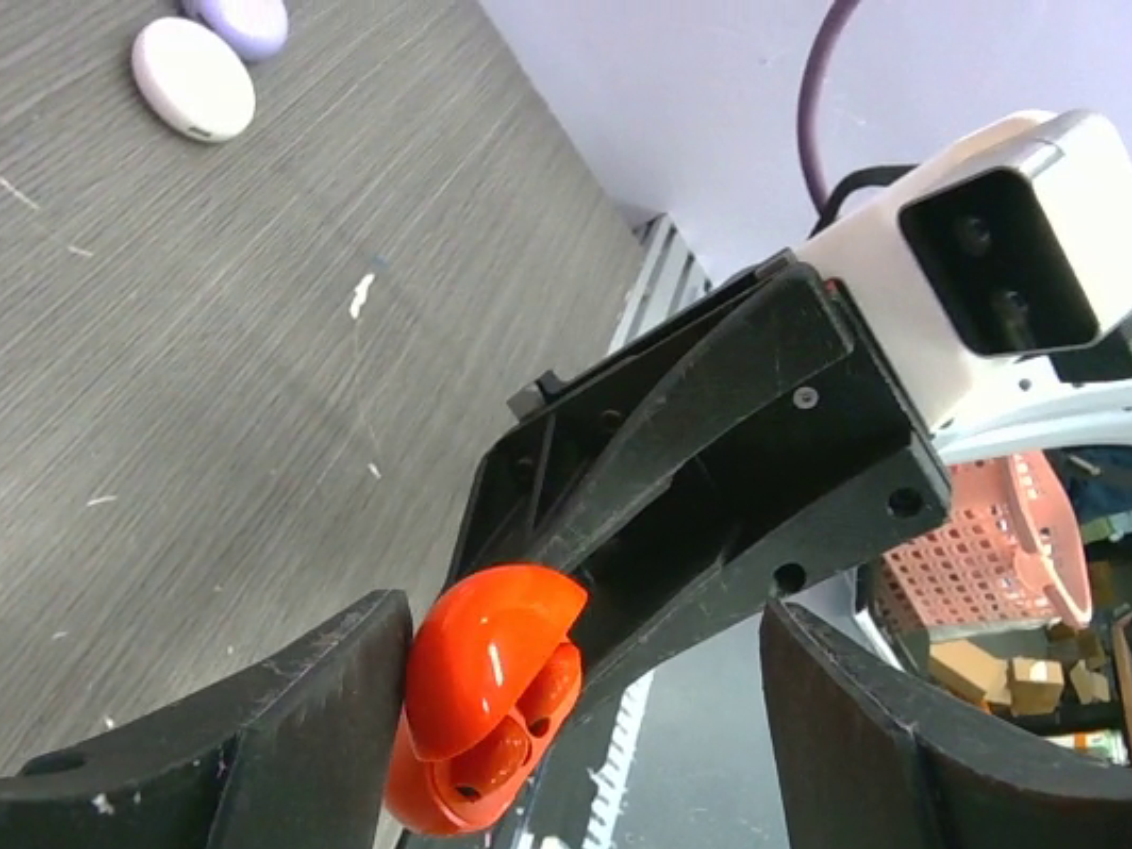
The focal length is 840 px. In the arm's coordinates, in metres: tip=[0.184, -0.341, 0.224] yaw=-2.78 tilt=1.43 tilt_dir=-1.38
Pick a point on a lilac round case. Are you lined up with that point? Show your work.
Lilac round case: pixel (250, 32)
Spot straight below the gripper: (564, 612)
Error right in the picture ≈ -0.028 m
Error up in the picture ≈ 0.307 m
Picture right, in the arm's axes = (cos(yaw), sin(yaw)) = (cos(-2.78), sin(-2.78)) = (-0.935, -0.354)
Picture up, in the arm's axes = (-sin(yaw), cos(yaw)) = (0.354, -0.935)
Move = error right × picture right + error up × picture up = -0.028 × (-0.935, -0.354) + 0.307 × (0.354, -0.935) = (0.135, -0.277) m
Target = tip + move = (0.184, -0.341) + (0.135, -0.277) = (0.319, -0.618) m
Length of the move = √(0.135² + (-0.277)²) = 0.308 m
Lined up (within 0.02 m)? 0.308 ≥ 0.02, so no
